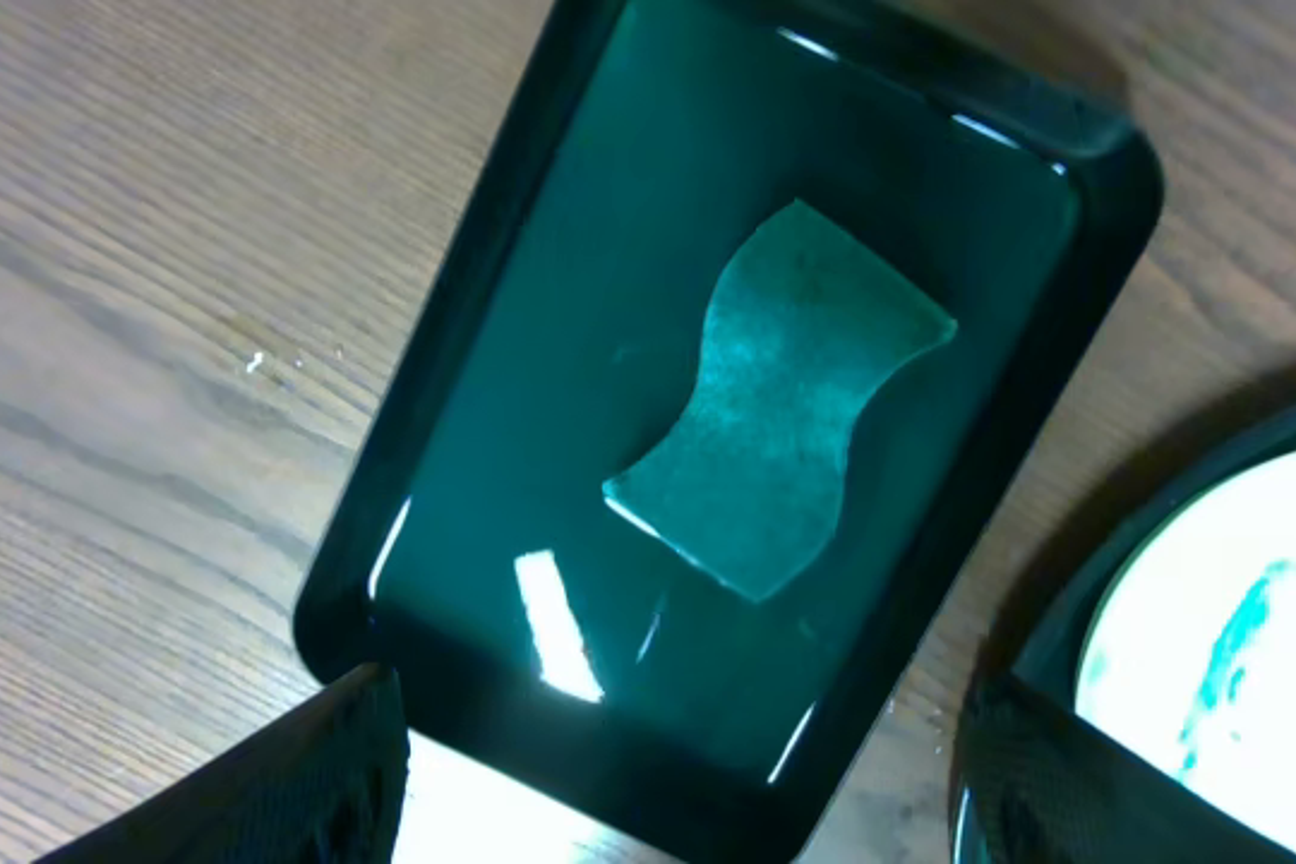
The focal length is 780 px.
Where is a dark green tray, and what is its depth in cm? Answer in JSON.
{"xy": [610, 219], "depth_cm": 27.2}
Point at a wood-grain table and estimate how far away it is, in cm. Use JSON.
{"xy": [106, 315], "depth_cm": 28.7}
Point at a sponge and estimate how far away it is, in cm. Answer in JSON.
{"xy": [788, 397], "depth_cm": 25.1}
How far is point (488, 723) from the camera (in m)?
0.28
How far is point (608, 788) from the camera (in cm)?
28.2
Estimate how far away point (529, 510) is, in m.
0.29
